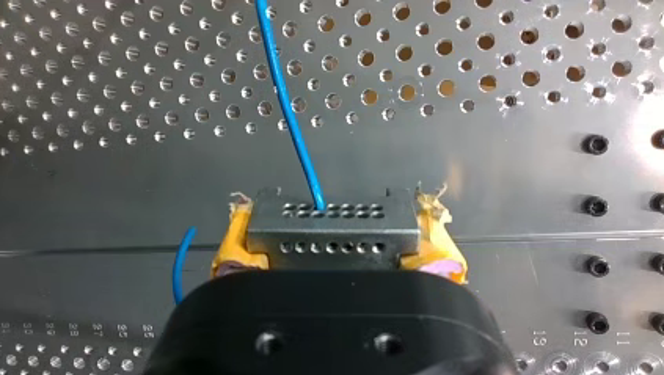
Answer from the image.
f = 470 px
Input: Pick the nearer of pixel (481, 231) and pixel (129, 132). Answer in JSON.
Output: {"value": "pixel (481, 231)"}
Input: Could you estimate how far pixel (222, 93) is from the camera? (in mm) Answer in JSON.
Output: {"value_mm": 272}
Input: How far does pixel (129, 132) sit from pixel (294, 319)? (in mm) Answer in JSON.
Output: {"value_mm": 248}
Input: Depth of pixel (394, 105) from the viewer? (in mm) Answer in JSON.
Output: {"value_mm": 248}
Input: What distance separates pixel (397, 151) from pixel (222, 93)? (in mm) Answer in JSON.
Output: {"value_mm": 106}
